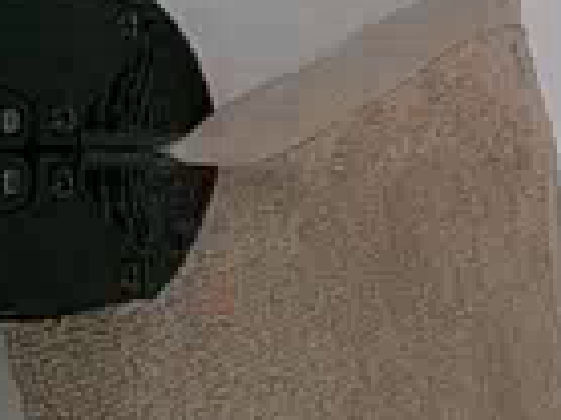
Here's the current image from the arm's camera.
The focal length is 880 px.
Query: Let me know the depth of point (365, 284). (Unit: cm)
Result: Estimated at 27.4 cm.
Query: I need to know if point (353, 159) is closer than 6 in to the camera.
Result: no
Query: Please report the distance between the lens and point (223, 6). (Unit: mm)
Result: Around 253 mm.
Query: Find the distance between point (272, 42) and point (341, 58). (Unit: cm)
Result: Just about 2.2 cm.
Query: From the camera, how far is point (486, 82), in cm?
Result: About 28.4 cm from the camera.
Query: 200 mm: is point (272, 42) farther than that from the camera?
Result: yes
